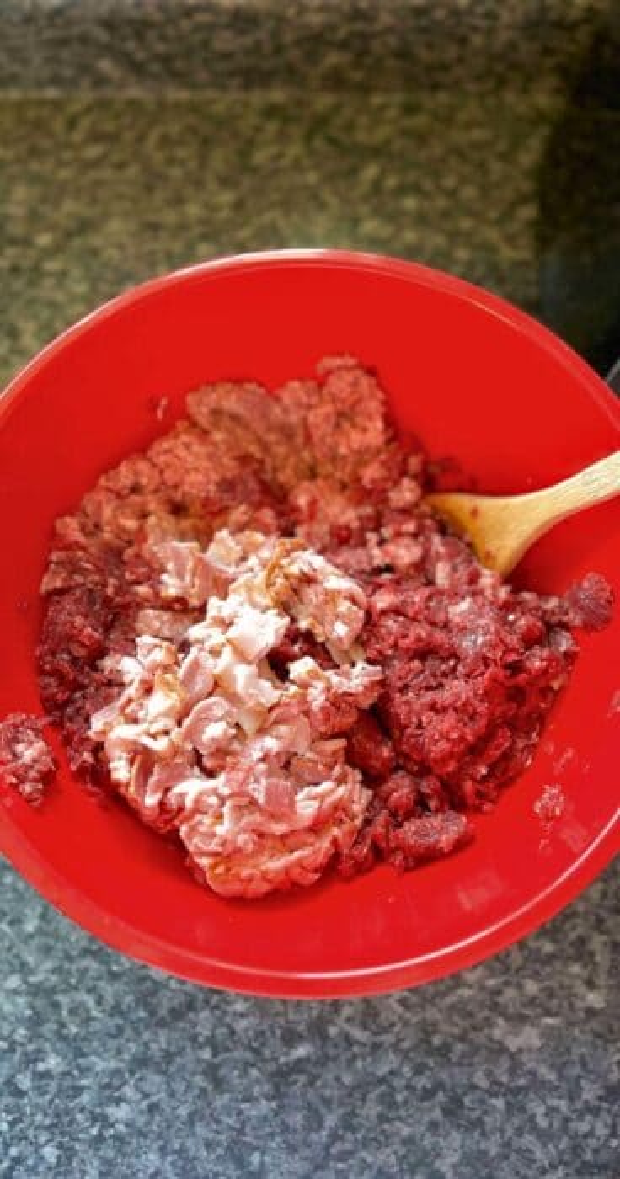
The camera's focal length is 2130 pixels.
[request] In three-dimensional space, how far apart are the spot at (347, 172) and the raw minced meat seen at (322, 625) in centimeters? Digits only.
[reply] 28.2
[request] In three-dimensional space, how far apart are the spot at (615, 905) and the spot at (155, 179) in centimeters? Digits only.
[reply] 41.8
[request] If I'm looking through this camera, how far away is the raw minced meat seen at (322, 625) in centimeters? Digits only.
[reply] 88.2
